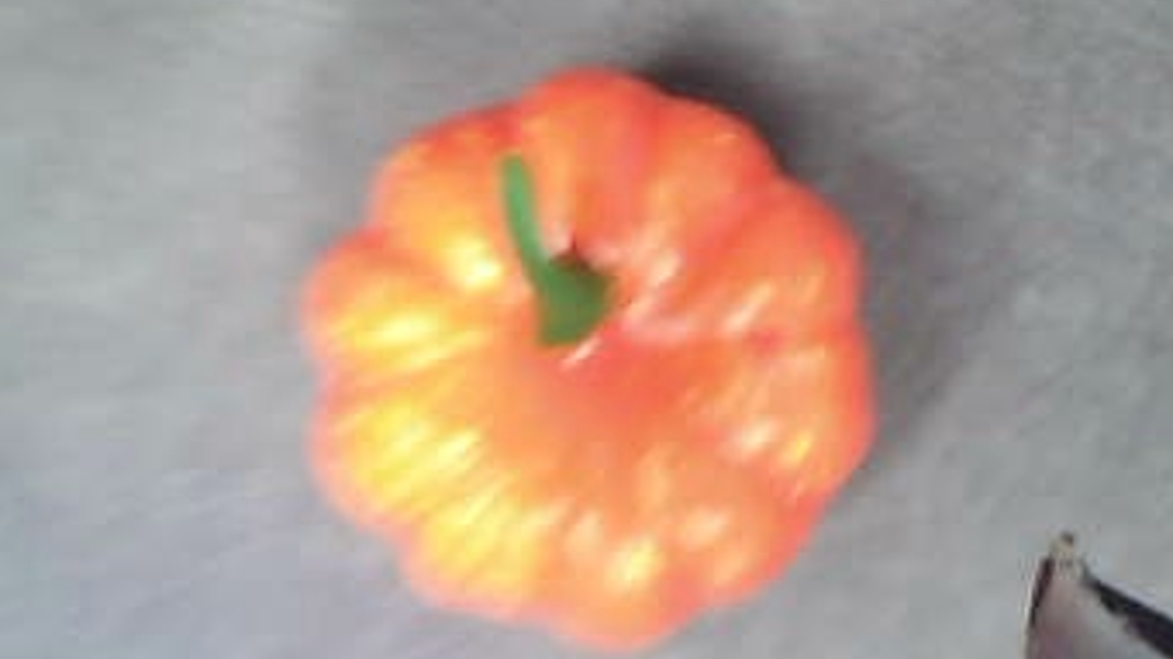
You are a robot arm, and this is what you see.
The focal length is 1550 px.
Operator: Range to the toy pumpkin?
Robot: Depth: 21.7 cm.
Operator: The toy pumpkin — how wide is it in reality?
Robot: I'd say 8.1 cm.
